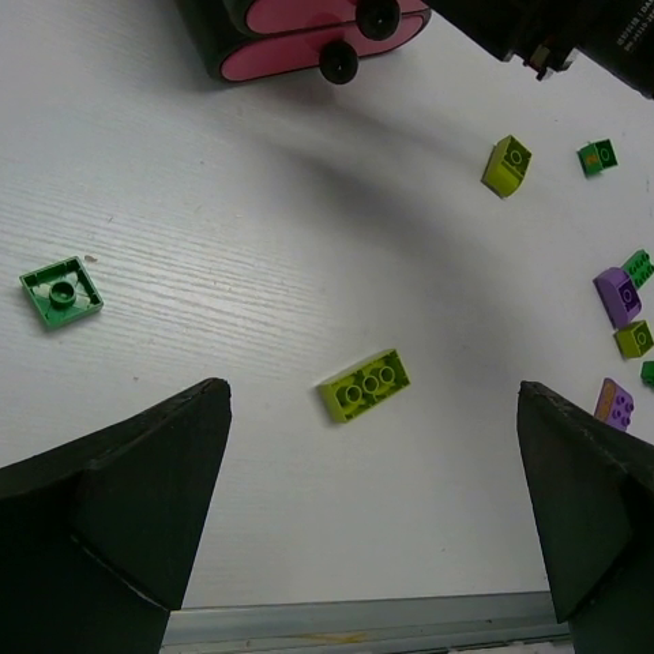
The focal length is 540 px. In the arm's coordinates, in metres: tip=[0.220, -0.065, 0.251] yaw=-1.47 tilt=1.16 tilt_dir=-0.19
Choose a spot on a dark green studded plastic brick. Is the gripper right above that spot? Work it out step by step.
Dark green studded plastic brick: pixel (63, 293)
Going straight down, the gripper lands at: (179, 415)
Offset right in the image ≈ -0.074 m
Offset up in the image ≈ 0.070 m
Image right, in the arm's axes = (cos(yaw), sin(yaw)) = (cos(-1.47), sin(-1.47)) = (0.101, -0.995)
Image up, in the arm's axes = (-sin(yaw), cos(yaw)) = (0.995, 0.101)
Move = offset right * image right + offset up * image up = -0.074 * (0.101, -0.995) + 0.070 * (0.995, 0.101) = (0.062, 0.081) m
New position = tip + move = (0.220, -0.065) + (0.062, 0.081) = (0.282, 0.016) m
Distance to move = sqrt(0.062^2 + 0.081^2) = 0.102 m
Lined up (within 0.02 m)? 0.102 >= 0.02, so no
